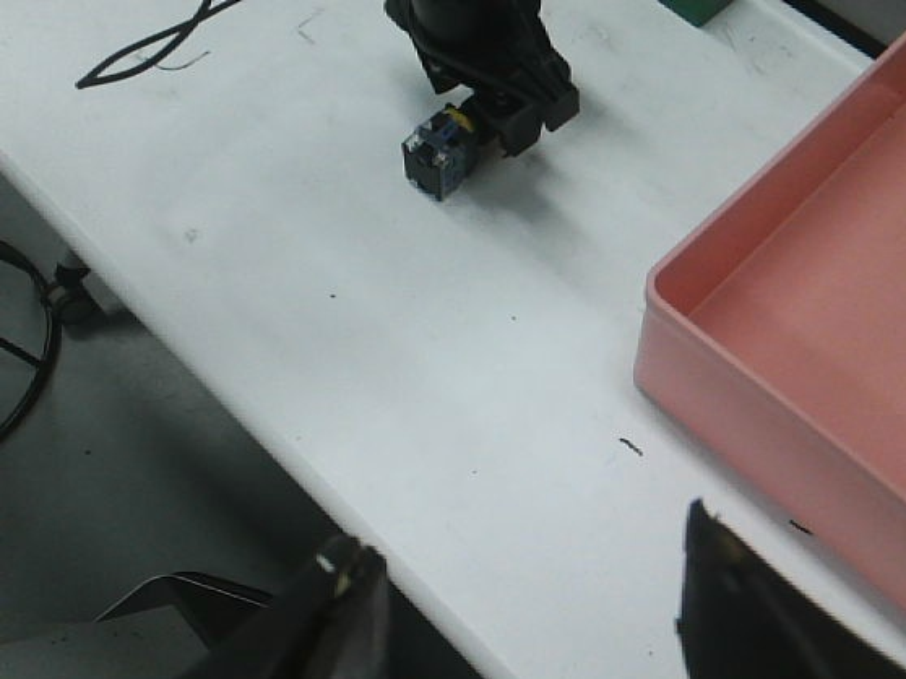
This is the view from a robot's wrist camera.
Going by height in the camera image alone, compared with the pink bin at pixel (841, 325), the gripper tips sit lower.
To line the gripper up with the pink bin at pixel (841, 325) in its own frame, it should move 19 cm right and 7 cm down.
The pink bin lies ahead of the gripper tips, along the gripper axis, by 35 cm.
